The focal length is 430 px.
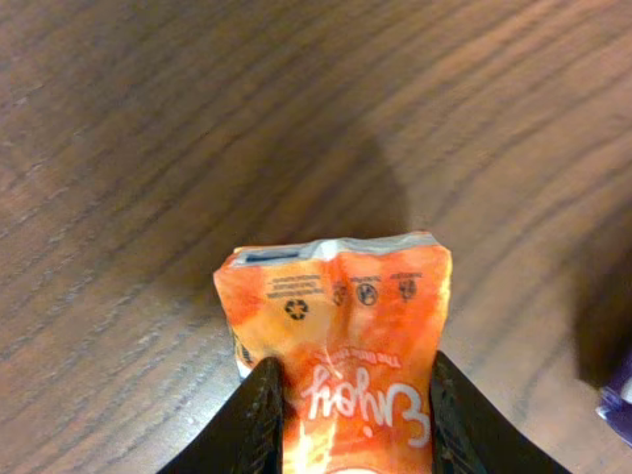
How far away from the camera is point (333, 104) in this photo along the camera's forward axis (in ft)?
0.369

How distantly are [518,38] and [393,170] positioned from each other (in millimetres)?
51

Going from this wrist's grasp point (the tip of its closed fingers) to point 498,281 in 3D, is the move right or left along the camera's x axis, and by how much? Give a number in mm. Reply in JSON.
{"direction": "right", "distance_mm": 48}

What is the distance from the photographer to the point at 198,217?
11.3 centimetres

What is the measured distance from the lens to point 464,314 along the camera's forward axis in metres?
0.124

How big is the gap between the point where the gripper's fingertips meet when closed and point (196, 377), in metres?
0.046

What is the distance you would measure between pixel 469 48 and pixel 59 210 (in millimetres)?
115

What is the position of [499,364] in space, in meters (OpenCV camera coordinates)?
(0.056, 0.039, 0.127)

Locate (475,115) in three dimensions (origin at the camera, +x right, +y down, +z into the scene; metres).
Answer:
(0.045, -0.034, 0.116)

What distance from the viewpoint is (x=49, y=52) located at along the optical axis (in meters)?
0.105

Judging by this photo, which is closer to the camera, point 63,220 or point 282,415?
point 282,415

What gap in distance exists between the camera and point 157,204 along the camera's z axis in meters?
0.112

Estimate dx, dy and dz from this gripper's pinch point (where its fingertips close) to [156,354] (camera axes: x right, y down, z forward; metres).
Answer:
(-0.049, -0.003, 0.023)

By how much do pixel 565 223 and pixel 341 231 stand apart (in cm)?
6.8

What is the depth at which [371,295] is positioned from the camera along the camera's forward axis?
84mm

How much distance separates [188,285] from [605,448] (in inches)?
5.65

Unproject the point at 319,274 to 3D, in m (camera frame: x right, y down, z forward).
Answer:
(0.001, 0.008, 0.086)

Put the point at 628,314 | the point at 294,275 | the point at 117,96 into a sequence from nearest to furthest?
1. the point at 294,275
2. the point at 117,96
3. the point at 628,314

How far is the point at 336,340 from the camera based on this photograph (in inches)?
3.30

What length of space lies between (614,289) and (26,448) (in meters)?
0.175

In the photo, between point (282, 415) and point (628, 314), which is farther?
point (628, 314)

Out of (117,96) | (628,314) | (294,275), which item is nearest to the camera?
(294,275)

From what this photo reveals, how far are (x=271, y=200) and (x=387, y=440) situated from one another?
0.211 ft

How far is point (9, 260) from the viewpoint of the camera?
11.1cm

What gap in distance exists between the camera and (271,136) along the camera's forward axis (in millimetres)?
112

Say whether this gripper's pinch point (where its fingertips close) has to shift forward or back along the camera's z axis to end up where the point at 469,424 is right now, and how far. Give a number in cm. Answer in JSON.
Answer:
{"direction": "back", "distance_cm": 3.0}

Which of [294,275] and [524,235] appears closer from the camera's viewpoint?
[294,275]
